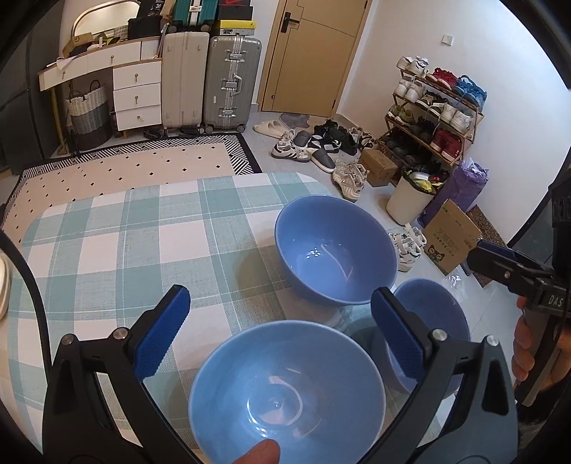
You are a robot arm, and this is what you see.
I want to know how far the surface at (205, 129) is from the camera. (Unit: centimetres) Close to 180.4 cm.
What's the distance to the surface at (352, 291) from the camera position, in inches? Roughly 14.3 in from the viewpoint.
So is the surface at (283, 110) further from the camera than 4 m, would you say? No
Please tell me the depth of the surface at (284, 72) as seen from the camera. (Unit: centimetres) I'd estimate 218.8 cm.
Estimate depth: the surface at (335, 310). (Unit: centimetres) I'd estimate 35.4 cm.
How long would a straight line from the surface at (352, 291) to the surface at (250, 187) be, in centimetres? They're about 33.9 cm apart.
